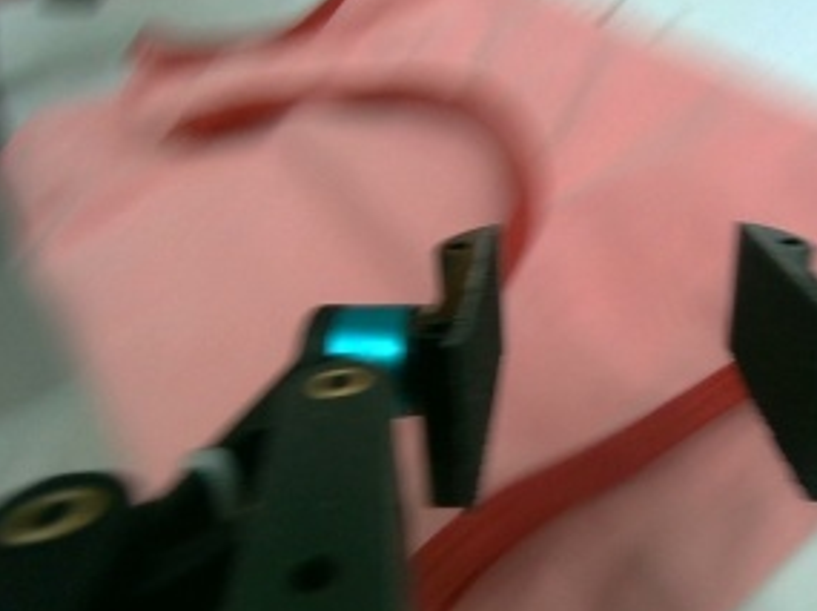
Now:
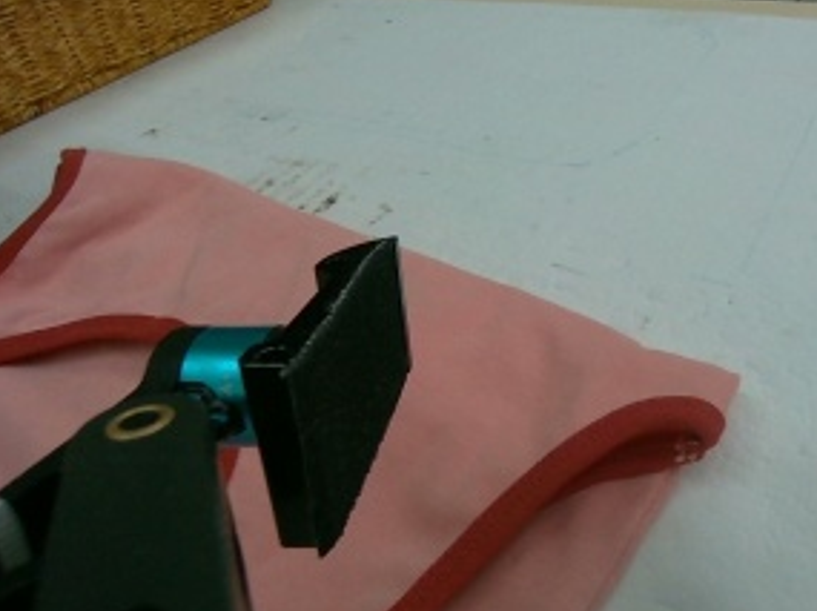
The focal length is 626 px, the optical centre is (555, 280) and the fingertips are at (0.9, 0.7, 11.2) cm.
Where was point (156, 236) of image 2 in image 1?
[448, 17]
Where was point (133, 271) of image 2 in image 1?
[429, 47]
